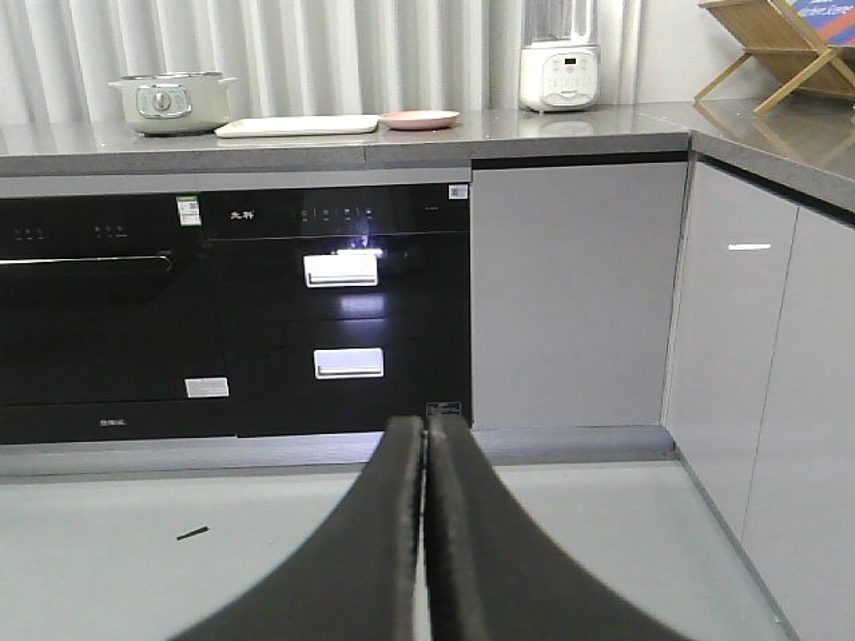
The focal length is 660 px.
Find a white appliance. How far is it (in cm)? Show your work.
Pixel: (559, 59)
Edges: (521, 56), (599, 56)
Apparent span = 599 − 521 = 78 px
Physical span ≈ 20.0 cm
Distance = focal length × physical span ÷ apparent span = 660 × 20.0 ÷ 78 = 169.2 cm
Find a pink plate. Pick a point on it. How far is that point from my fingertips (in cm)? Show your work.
Where the fingertips would meet: pixel (427, 467), depth ≈ 12.0 cm
Pink plate: pixel (398, 119), depth ≈ 160.7 cm
Forward = object depth − fingertip depth = 160.7 − 12.0 = 148.7 cm
Right of the fingertips ≈ -6.9 cm
Down from the fingertips ≈ -46.9 cm
Distance = √(forward² + right² + down²) = √(148.7² + (-6.9)² + (-46.9)²) = 156.1 cm
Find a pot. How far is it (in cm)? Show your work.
Pixel: (162, 103)
Edges: (171, 74), (174, 134)
Apparent span = √((174 − 171)² + (134 − 74)²) = 60 px
Physical span ≈ 13.3 cm
Distance = focal length × physical span ÷ apparent span = 660 × 13.3 ÷ 60 = 146.3 cm
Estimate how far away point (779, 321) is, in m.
1.070
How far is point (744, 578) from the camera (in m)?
1.308
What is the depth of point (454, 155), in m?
1.393
